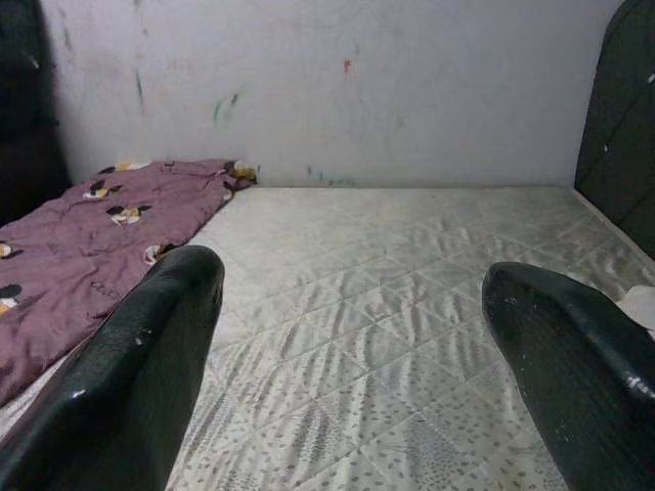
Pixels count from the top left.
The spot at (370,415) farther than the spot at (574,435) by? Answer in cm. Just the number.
50.2
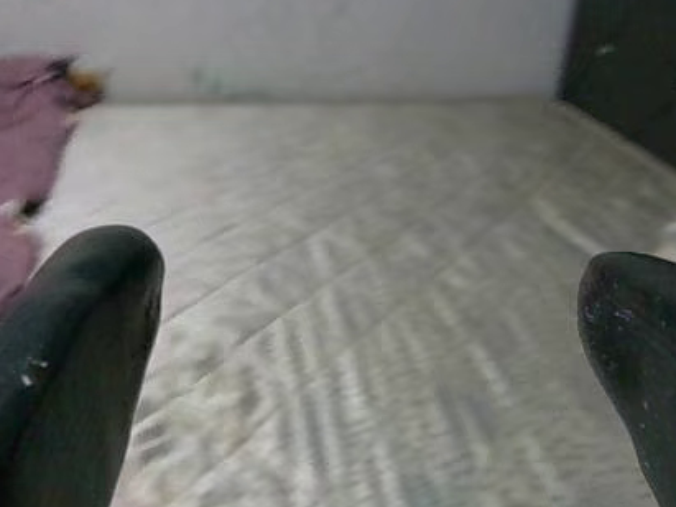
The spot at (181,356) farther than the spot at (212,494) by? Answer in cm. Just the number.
14.8
